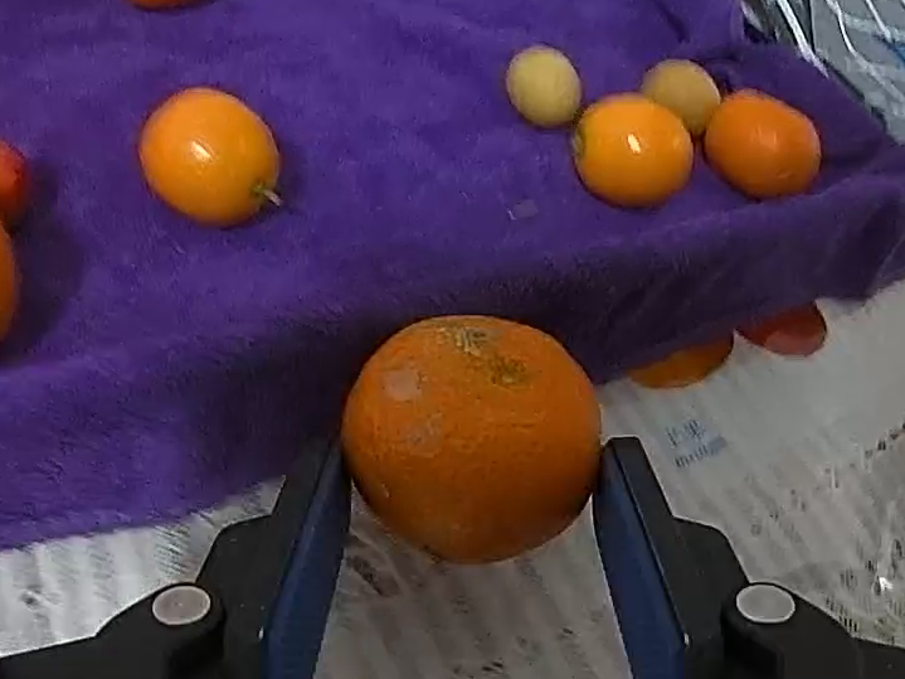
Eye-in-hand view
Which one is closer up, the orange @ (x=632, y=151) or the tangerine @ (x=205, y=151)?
The tangerine is closest.

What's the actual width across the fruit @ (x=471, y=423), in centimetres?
The fruit @ (x=471, y=423): about 3.8 centimetres.

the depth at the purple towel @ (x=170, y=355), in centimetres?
The depth is 11.8 centimetres.

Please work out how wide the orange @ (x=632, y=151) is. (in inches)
1.4 inches

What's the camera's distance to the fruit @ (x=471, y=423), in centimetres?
About 10.5 centimetres.

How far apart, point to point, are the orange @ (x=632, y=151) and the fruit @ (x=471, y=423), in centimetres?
That's roughly 12.7 centimetres.

